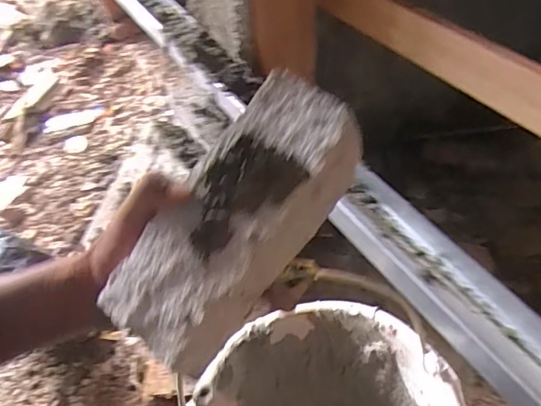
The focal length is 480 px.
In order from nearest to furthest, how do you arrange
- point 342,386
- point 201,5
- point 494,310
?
point 494,310, point 342,386, point 201,5

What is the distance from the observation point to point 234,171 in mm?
307

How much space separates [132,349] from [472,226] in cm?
68.0

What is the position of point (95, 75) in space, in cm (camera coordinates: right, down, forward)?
(-48.0, -35.1, 130.1)

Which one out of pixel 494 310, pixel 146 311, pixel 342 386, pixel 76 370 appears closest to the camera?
pixel 146 311

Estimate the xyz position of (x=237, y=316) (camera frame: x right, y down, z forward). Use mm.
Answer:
(-21, 72, 313)

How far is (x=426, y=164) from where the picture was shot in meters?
1.05

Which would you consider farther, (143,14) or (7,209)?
(7,209)

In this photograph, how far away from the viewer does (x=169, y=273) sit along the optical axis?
0.30 meters

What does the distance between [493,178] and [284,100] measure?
32.65 inches

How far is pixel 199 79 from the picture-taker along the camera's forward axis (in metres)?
0.73

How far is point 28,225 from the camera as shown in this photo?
1024mm

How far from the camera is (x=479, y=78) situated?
1.681 feet

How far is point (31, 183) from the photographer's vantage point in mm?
1073

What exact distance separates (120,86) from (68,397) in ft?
2.60

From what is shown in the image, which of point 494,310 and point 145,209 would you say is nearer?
point 145,209

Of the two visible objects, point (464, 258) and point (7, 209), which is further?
point (7, 209)

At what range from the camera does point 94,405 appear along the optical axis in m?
0.79

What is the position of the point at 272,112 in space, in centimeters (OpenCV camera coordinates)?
(0.1, -6.2, 33.1)

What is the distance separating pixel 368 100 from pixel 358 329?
1.870 ft

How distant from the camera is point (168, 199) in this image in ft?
1.04

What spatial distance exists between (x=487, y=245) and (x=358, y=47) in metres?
0.45

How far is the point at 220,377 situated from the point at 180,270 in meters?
0.28
